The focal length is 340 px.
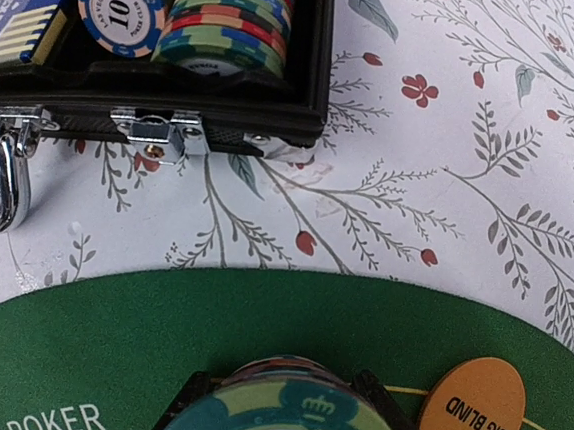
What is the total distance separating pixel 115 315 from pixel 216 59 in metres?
0.083

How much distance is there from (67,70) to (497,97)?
18.4cm

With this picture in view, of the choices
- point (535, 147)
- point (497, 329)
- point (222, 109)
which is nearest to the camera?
point (222, 109)

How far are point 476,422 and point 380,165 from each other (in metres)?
0.102

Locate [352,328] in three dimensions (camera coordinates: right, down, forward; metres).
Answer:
(0.021, 0.036, 0.103)

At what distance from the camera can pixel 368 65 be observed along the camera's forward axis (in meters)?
0.129

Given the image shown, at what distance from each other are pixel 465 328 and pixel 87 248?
135 millimetres

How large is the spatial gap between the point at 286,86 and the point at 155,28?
58mm

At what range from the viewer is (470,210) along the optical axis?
0.386ft

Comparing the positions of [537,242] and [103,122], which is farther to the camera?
[537,242]

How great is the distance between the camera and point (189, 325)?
0.099 metres

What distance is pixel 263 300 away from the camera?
0.338ft

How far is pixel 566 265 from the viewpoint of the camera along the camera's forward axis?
0.382ft

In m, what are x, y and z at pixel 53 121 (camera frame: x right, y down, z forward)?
(-0.074, -0.030, 0.087)

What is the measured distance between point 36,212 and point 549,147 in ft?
0.738

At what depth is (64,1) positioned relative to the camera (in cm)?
9.4

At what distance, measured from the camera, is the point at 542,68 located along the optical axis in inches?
5.60

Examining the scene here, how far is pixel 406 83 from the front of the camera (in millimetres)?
128

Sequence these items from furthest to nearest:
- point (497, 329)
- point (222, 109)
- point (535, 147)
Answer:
point (535, 147) > point (497, 329) > point (222, 109)

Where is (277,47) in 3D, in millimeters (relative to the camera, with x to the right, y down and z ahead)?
(-2, -45, 84)

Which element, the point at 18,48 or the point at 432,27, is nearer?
the point at 18,48

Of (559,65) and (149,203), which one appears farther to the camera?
(559,65)

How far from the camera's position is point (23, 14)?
9.1 centimetres
